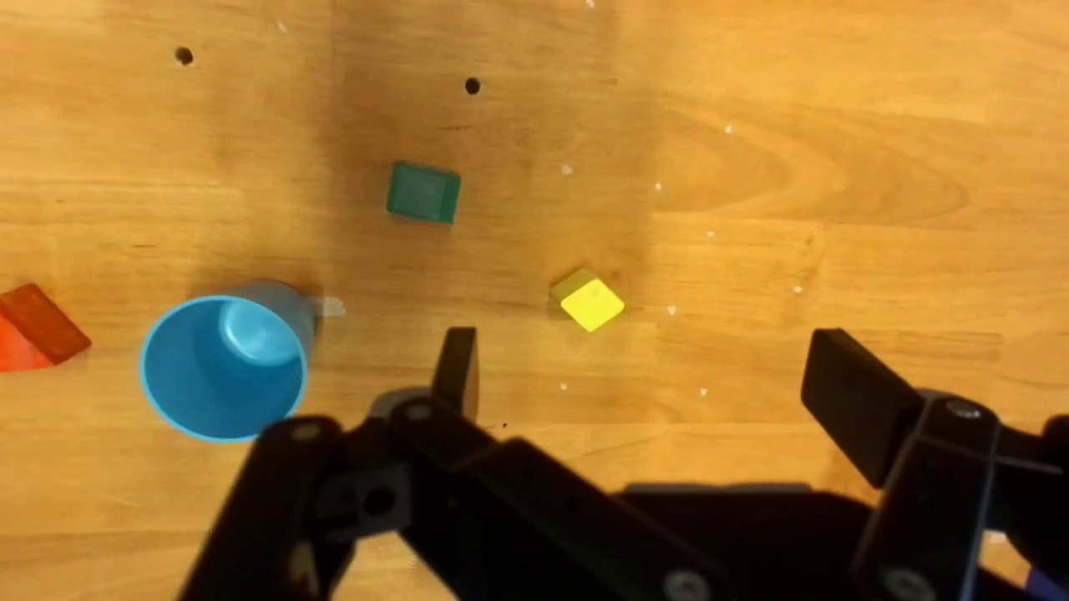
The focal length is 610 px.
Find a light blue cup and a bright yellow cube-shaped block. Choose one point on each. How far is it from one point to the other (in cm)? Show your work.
Light blue cup: at (228, 345), depth ≈ 36.1 cm
Bright yellow cube-shaped block: at (591, 303), depth ≈ 37.4 cm
Offset in the image plane ≈ 21.7 cm
Depth offset = 37.4 − 36.1 = 1.3 cm
Distance = √(offset in the image plane² + depth offset²) = √(21.7² + 1.3²) = 21.7 cm
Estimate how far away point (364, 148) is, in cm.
35.3
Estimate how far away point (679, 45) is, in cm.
36.6
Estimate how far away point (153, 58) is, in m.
0.327
